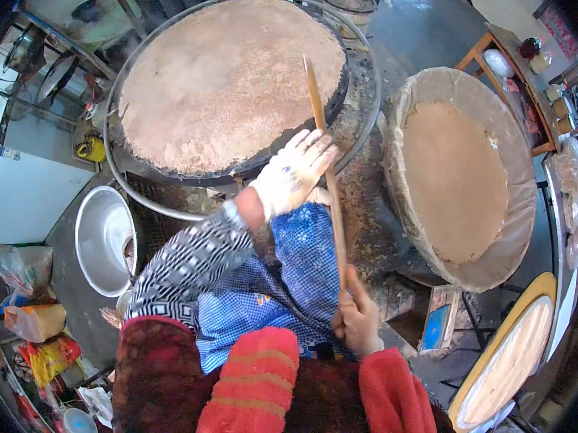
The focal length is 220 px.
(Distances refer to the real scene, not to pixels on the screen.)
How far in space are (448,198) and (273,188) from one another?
0.666m

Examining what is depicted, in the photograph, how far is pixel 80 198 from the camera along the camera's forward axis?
100.5 cm

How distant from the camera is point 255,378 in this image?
158 millimetres

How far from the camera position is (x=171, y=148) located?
42.6 centimetres

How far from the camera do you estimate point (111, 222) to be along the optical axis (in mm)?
738

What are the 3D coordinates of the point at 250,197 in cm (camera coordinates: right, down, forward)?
(-5.8, -2.8, 32.8)

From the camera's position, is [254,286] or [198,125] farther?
[254,286]

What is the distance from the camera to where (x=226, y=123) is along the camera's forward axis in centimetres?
42.5

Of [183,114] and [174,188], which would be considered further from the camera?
[174,188]

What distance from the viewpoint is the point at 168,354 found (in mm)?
176

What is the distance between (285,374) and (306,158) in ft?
0.972

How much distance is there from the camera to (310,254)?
17.71 inches

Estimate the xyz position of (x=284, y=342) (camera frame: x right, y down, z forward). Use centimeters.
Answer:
(-0.4, 12.7, 19.9)

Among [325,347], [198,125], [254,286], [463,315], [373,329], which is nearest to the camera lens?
[373,329]

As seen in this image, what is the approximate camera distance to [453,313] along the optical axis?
56.3 cm

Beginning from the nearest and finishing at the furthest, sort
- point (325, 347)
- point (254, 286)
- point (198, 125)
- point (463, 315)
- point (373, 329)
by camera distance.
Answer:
1. point (373, 329)
2. point (325, 347)
3. point (198, 125)
4. point (254, 286)
5. point (463, 315)

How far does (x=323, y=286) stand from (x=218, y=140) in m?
0.365

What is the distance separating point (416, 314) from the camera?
90.4 cm

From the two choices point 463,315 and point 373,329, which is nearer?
point 373,329

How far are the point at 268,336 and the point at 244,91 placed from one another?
0.465 meters

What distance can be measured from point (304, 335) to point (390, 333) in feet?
2.543

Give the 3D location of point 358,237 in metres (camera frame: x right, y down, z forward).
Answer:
(0.301, 0.091, 0.935)

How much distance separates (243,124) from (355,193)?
64.7 centimetres
